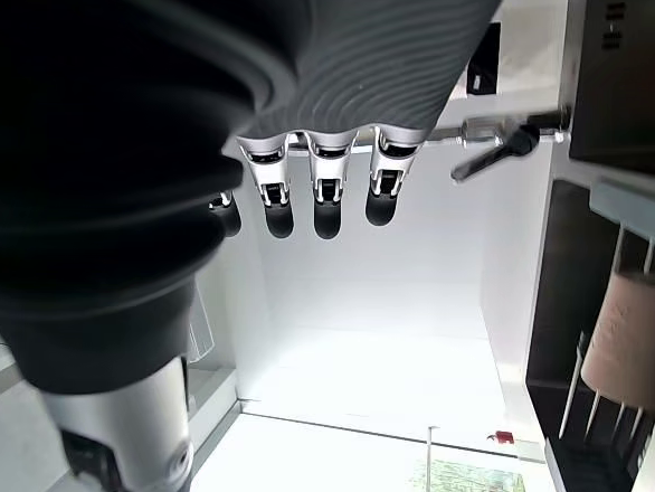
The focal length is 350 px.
Would you say the spot at (230, 122) sits under 10 centimeters away from the camera? (yes/no)
Yes
Tell which is farther away: the spot at (594, 123) or the spot at (647, 329).
The spot at (594, 123) is the more distant one.
From the camera's point of view, is the spot at (172, 377) or the spot at (598, 459) farther away?
The spot at (598, 459) is farther.
distance camera the spot at (183, 359)
A rough figure will do.
Depth: 7 centimeters.
Tell me the distance from the viewpoint to the spot at (144, 404). A rough figure will do.
Approximately 6 centimeters.
Could you tell me how far apart the spot at (598, 459) and the spot at (144, 404) really are? A rough figure will do.
Estimated: 64 centimeters.
